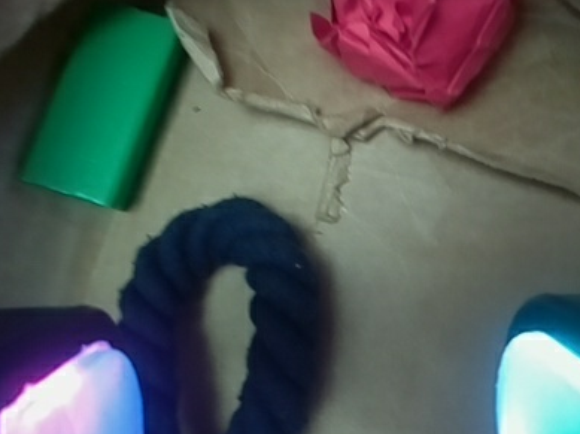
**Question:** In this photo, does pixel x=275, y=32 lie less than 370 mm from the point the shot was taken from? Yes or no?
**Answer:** yes

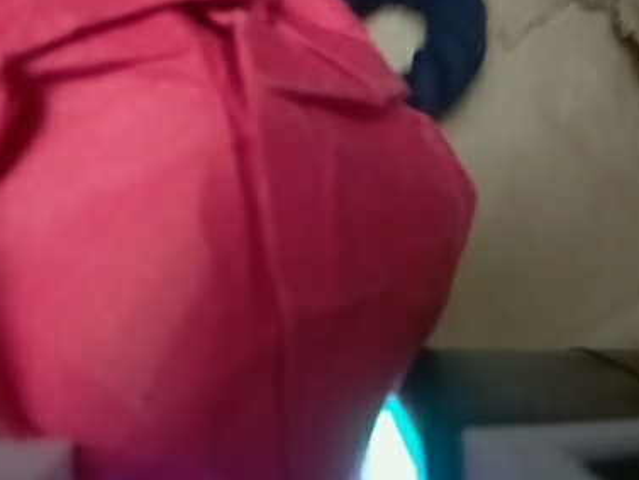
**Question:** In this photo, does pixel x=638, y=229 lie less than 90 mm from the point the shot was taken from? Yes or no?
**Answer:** no

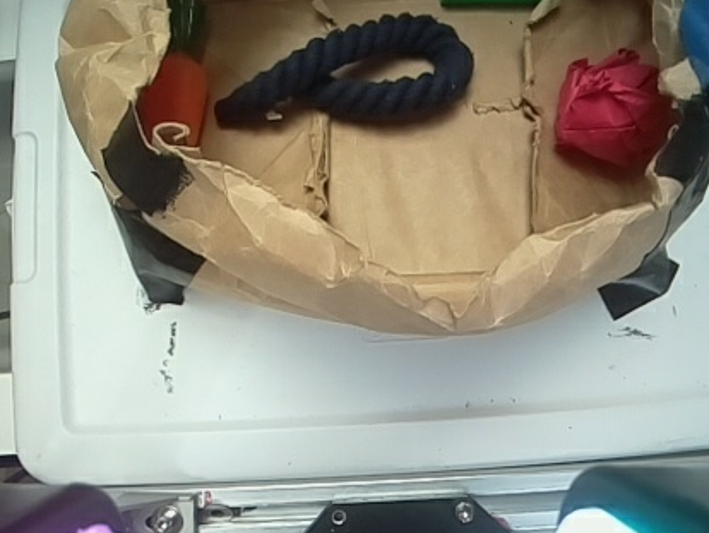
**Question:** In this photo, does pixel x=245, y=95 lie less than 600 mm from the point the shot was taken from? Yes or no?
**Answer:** yes

